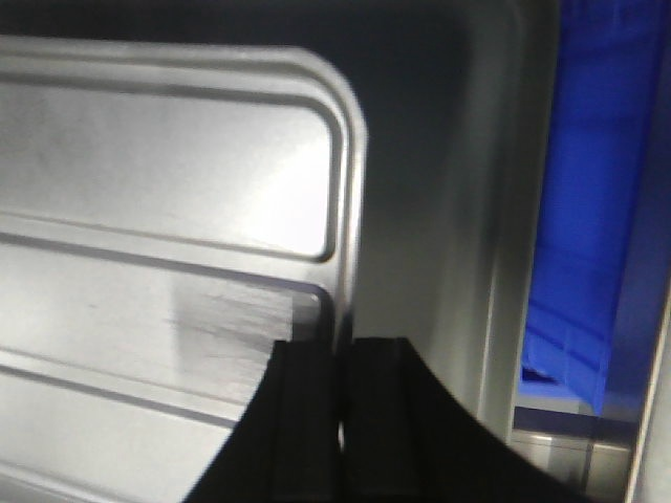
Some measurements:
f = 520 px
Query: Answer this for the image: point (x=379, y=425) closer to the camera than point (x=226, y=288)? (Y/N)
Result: Y
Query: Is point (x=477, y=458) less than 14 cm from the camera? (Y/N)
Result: Y
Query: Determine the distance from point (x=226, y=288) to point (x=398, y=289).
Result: approx. 14.2 cm
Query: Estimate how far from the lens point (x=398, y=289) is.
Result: approx. 26.2 cm
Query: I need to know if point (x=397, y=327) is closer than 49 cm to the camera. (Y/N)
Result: Y
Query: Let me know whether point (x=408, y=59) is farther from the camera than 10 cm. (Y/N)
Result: Y
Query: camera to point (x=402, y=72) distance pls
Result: approx. 25.1 cm
